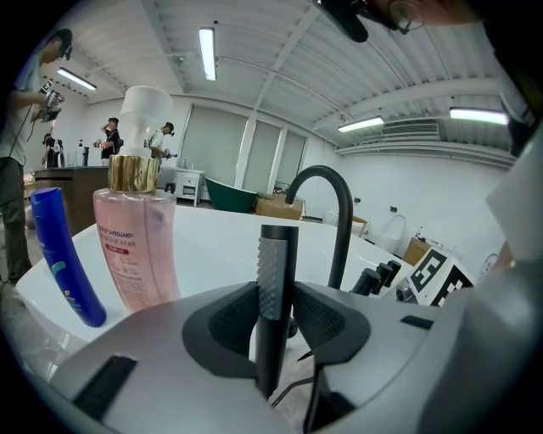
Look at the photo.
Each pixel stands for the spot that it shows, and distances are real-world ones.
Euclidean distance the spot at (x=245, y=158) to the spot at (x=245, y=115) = 119 centimeters
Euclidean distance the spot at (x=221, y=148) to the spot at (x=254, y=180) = 124 centimeters
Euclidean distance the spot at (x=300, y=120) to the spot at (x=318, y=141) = 93 centimeters
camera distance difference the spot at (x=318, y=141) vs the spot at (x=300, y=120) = 58 centimeters
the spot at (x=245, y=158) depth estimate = 320 centimeters
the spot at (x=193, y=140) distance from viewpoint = 266 centimeters
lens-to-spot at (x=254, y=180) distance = 351 centimeters
